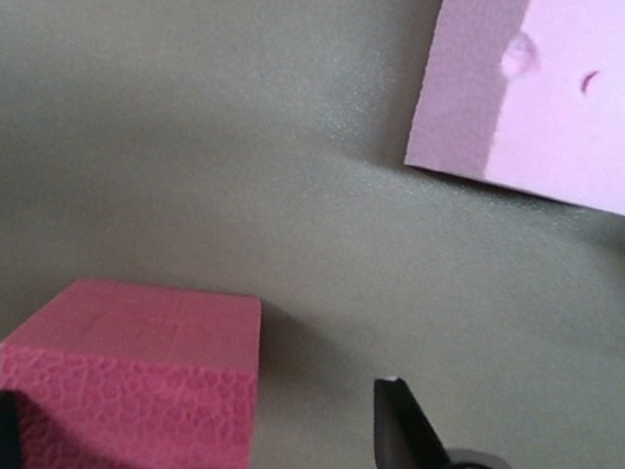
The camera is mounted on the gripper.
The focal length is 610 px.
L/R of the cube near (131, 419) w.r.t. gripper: Left.
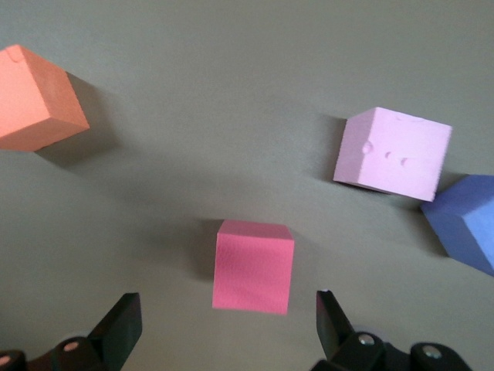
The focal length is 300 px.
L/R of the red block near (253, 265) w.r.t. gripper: Right.
